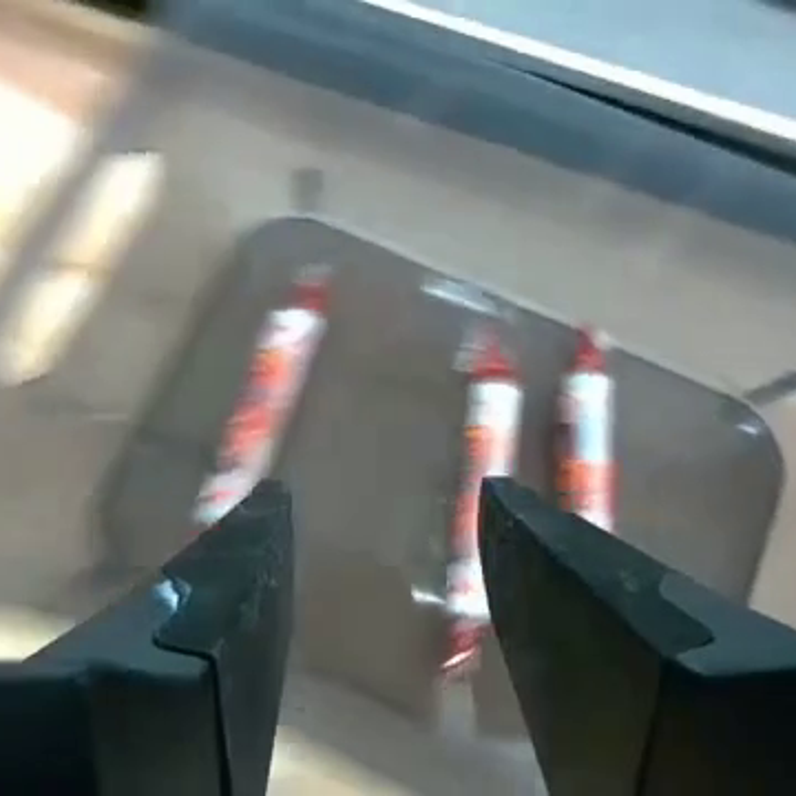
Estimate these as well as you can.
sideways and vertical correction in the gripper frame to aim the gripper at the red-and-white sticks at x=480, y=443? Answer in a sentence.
In the gripper frame, pointing the fingers straight at the red-and-white sticks at x=480, y=443 calls for a shift of 2.9 centimetres right and 2.8 centimetres down.
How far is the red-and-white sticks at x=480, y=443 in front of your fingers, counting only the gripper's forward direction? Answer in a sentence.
Counting only the direction the gripper points, the red-and-white sticks at x=480, y=443 are ahead of the jaw tips by 8.7 centimetres.
